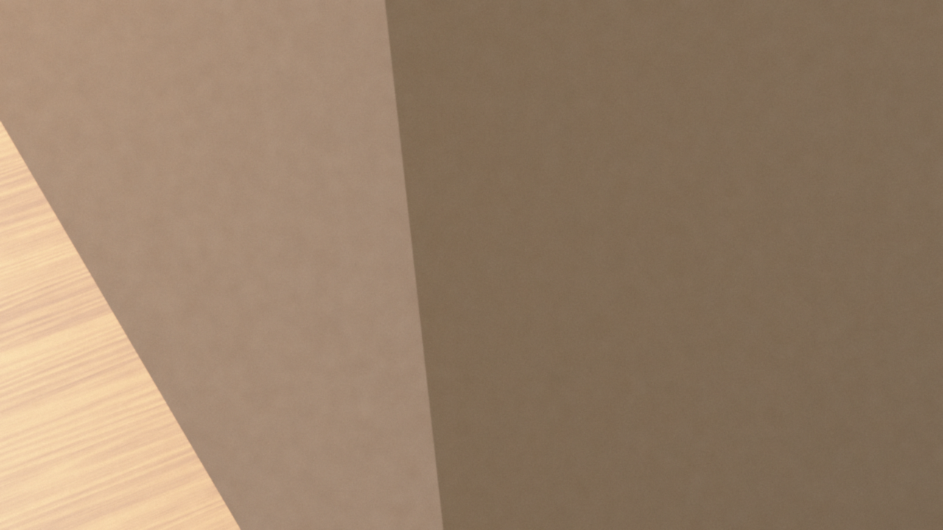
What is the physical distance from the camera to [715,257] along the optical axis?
33.9cm

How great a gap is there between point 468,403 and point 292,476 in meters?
0.097

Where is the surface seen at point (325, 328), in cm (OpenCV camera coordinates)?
(-2.2, 0.9, 37.3)

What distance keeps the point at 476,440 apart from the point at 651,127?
4.9 cm

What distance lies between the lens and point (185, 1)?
1.303 ft

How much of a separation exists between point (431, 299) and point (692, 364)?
0.044m

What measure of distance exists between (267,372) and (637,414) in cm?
9.1

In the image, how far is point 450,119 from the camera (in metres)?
0.311

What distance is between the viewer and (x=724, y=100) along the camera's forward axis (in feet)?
1.073

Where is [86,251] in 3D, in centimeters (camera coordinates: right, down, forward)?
(-8.5, -0.3, 55.8)

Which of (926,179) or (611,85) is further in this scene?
(926,179)

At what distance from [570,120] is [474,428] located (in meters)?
0.046

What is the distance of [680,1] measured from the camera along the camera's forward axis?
31.7 centimetres

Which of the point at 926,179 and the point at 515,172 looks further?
the point at 926,179

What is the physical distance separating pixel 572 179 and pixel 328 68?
0.118ft

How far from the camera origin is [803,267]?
0.347 metres

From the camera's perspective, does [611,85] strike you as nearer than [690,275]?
Yes

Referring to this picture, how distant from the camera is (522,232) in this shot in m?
0.324

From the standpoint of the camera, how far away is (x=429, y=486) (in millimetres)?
343

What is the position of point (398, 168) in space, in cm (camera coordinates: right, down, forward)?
(-0.9, -1.2, 31.4)

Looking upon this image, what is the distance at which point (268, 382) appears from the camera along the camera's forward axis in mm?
420
